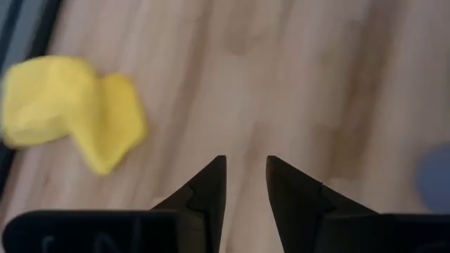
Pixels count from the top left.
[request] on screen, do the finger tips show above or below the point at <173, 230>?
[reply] above
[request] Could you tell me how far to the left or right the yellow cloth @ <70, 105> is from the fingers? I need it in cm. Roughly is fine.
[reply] 24 cm left
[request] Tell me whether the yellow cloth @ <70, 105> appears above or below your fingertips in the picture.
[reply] above
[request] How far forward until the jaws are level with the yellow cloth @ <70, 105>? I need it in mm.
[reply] 224 mm
